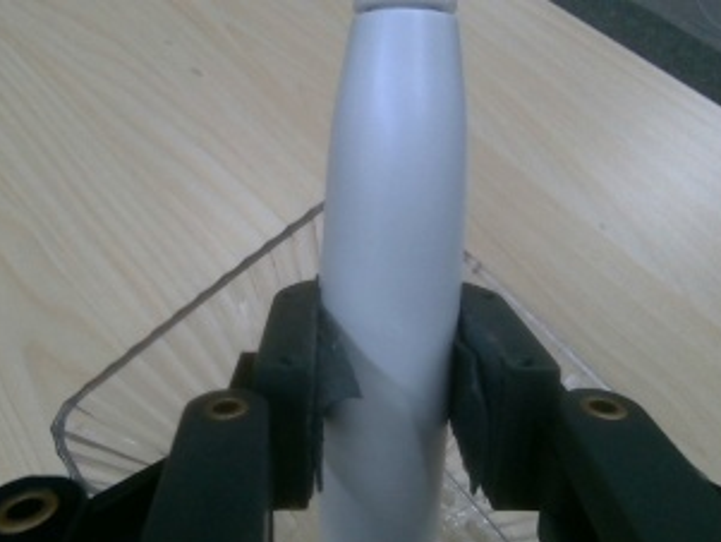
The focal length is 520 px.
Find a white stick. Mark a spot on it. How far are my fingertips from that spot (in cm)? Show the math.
Where the fingertips would meet: pixel (375, 318), depth ≈ 11.2 cm
White stick: pixel (396, 161), depth ≈ 8.1 cm
Ahead = object depth - fingertip depth = 8.1 - 11.2 = -3.1 cm
Right of the fingertips ≈ 0.1 cm
Down from the fingertips ≈ -2.6 cm
Distance = sqrt(ahead^2 + right^2 + down^2) = sqrt((-3.1)^2 + 0.1^2 + (-2.6)^2) = 4.0 cm
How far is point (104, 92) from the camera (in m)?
0.294
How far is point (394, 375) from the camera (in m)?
0.085
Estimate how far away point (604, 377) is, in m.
0.219
